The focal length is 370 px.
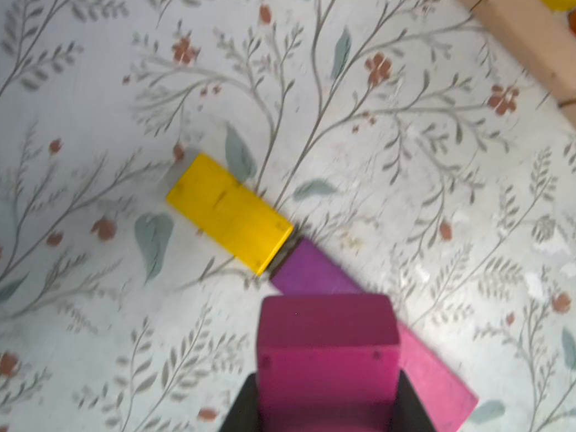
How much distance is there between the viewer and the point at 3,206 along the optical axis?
0.202 m

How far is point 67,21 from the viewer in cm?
19.6

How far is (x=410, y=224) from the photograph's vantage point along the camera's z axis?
0.669 feet

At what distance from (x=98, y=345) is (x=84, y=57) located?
5.47 inches

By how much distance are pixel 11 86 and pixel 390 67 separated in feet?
0.650

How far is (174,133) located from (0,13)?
103 mm

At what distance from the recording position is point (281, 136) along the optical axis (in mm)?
200

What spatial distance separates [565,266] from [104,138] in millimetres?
264

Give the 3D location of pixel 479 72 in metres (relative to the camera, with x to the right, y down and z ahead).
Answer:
(0.111, -0.077, 0.199)

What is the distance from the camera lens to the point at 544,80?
19.3cm

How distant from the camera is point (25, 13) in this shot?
0.642 ft

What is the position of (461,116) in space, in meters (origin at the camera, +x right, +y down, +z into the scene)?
(0.099, -0.053, 0.200)

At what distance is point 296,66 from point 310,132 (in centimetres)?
3.5

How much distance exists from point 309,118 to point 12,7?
0.161 m

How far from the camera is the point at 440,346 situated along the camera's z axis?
0.208 m

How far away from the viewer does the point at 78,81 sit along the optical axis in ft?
0.650

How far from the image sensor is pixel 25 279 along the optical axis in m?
0.204

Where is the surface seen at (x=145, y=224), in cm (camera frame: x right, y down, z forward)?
(-7.3, 0.3, 20.3)
